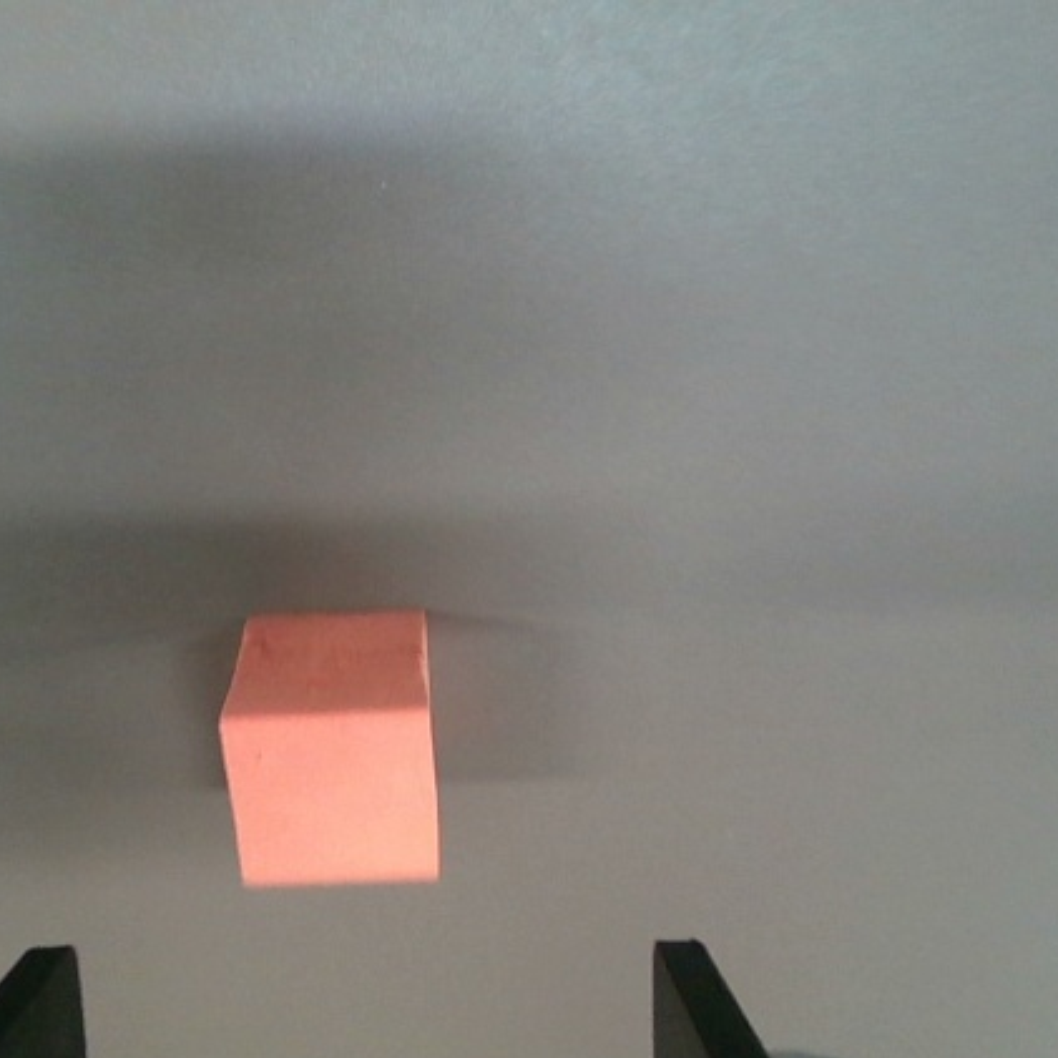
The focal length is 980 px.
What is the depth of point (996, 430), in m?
0.307
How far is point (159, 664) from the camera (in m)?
0.345
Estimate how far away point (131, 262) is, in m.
0.285
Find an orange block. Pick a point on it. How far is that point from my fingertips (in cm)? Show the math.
Where the fingertips would meet: pixel (369, 961), depth ≈ 16.4 cm
Orange block: pixel (322, 717), depth ≈ 28.3 cm
Forward = object depth - fingertip depth = 28.3 - 16.4 = 11.9 cm
Right of the fingertips ≈ -2.1 cm
Down from the fingertips ≈ -2.8 cm
Distance = √(forward² + right² + down²) = √(11.9² + (-2.1)² + (-2.8)²) = 12.4 cm
